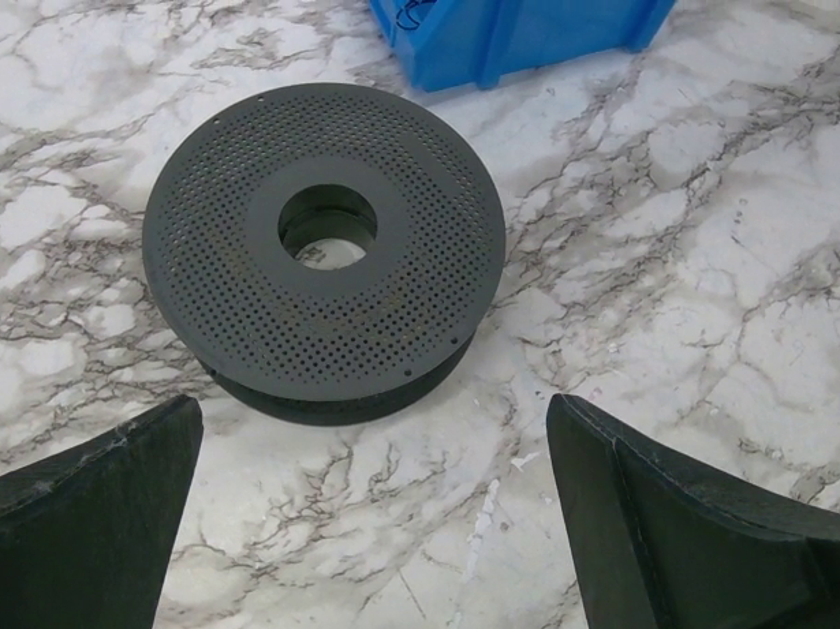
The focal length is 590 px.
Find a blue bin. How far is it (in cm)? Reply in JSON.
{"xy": [462, 41], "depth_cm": 40.8}
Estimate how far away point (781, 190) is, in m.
0.441
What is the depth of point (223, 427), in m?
0.349
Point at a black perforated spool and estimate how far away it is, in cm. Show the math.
Pixel: (321, 160)
Endpoints: (198, 357), (459, 136)
Apparent size = √((459 − 198)² + (357 − 136)²) = 342 px
True size ≈ 19.5 cm
Distance = focal length × true size / apparent size = 590 × 19.5 / 342 = 33.6 cm
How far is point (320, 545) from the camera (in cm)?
33.0
